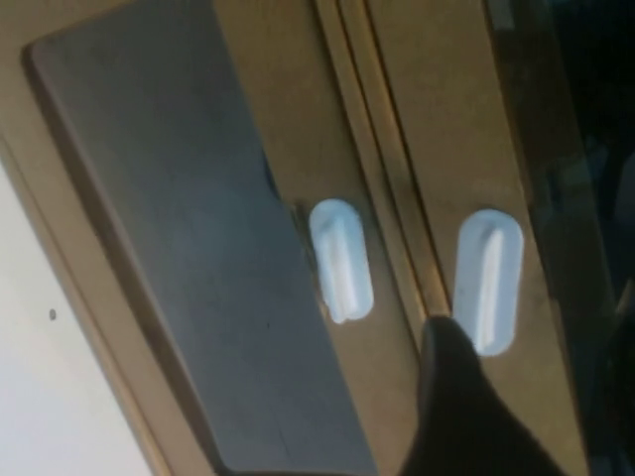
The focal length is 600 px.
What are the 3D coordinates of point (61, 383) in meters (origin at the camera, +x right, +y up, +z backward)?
(-0.096, -0.054, -0.235)

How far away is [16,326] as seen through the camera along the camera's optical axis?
8.74 inches

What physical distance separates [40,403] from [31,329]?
28mm

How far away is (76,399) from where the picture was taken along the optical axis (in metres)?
0.240

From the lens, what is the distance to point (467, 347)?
0.321 feet

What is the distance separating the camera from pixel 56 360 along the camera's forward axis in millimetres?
235

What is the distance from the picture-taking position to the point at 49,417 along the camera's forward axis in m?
0.228

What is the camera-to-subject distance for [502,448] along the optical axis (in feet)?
0.204

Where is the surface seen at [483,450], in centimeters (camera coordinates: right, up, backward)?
(1.8, -2.1, -6.1)

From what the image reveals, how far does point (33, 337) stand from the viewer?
227 millimetres

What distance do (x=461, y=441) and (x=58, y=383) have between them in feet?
0.678

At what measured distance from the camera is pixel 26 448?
21.8 cm

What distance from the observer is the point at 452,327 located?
0.109 meters

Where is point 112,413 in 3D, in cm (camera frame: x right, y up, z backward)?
(-8.3, -7.1, -25.5)

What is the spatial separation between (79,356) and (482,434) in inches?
8.32
